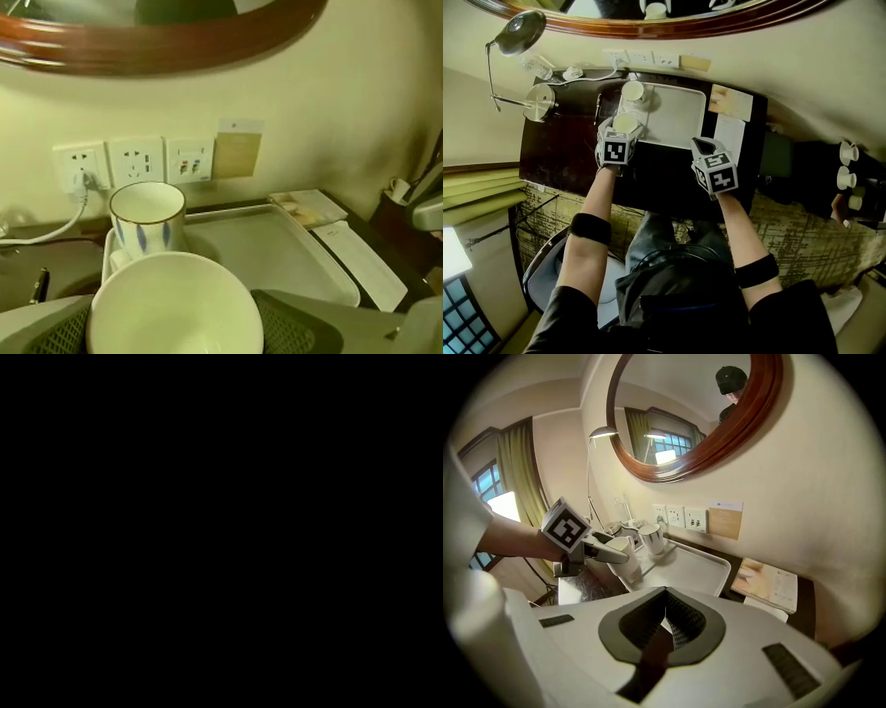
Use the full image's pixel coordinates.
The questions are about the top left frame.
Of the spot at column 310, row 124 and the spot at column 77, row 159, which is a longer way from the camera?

The spot at column 310, row 124

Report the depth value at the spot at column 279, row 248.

Around 10.8 inches

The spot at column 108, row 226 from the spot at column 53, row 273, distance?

Around 5.0 inches

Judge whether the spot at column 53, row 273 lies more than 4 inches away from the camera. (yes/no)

Yes

